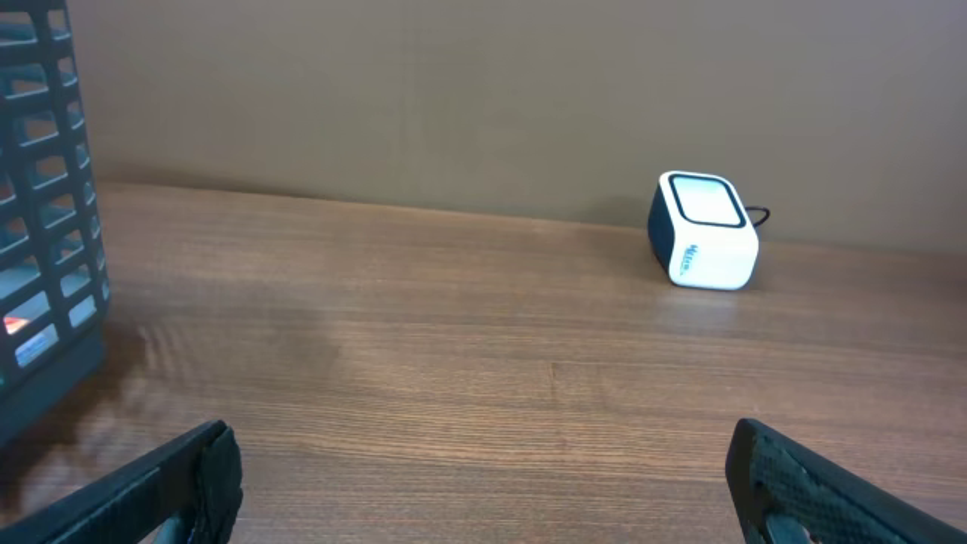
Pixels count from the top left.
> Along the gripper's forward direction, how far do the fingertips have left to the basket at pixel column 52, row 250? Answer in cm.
17.7 cm
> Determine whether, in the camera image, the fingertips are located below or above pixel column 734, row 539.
above
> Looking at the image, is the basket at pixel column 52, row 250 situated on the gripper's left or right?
left
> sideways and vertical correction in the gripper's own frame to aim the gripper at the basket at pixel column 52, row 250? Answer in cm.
left by 24.0 cm, down by 3.5 cm
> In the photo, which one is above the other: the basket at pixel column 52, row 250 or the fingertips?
the basket at pixel column 52, row 250
